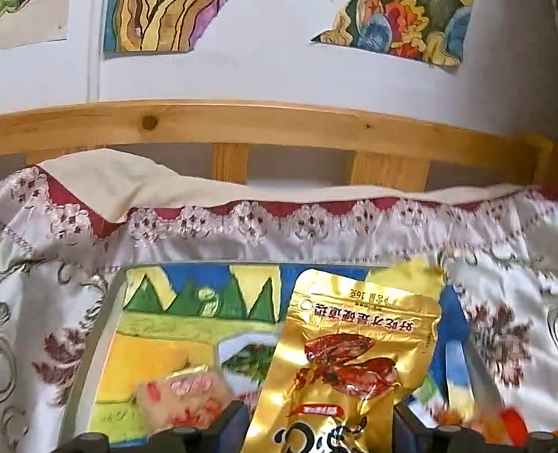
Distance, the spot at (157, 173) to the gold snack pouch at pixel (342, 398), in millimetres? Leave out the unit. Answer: 439
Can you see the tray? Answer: Yes
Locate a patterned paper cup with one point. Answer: Not in this picture
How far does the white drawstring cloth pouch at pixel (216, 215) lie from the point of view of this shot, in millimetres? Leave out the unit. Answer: Not in this picture
